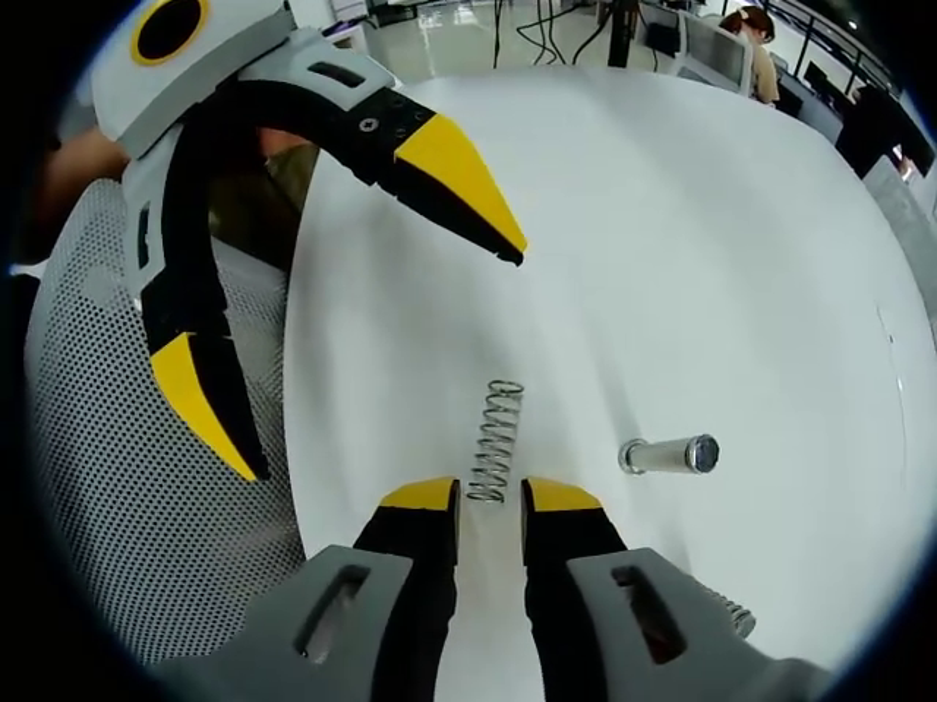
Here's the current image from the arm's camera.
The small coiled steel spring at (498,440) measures 1.6 centimeters across.
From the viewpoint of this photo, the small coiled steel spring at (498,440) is 12.9 centimeters away.
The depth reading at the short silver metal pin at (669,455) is 8.0 centimeters.
